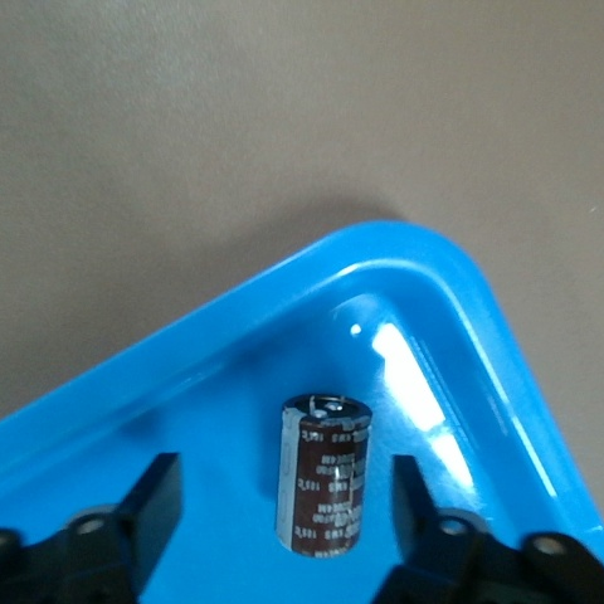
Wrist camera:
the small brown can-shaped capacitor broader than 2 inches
No.
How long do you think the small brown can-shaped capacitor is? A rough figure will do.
2 inches.
